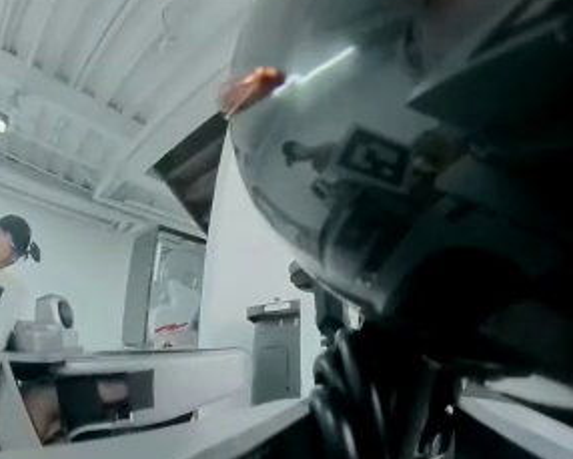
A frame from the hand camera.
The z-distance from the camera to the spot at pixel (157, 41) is 1.79 metres.
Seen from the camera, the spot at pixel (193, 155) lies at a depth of 2.55 metres.
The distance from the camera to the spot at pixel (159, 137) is 2.35 metres.
